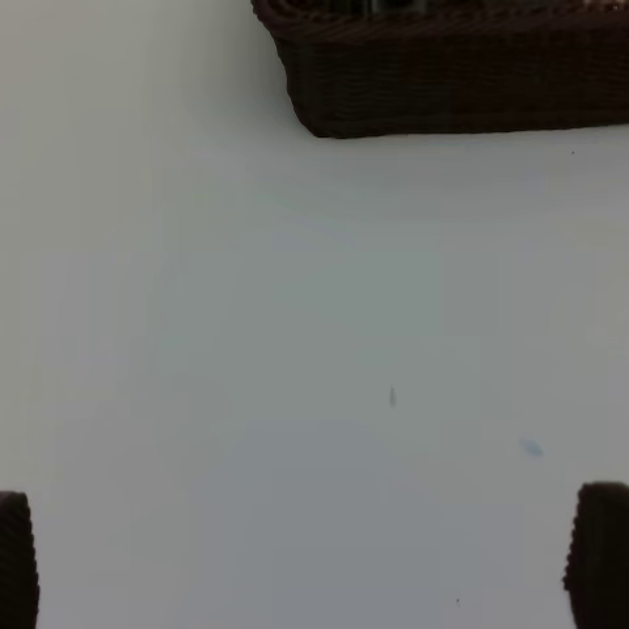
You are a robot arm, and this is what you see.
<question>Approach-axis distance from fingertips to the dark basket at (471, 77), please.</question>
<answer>15.5 in</answer>
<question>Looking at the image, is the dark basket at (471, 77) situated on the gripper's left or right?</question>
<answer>right</answer>
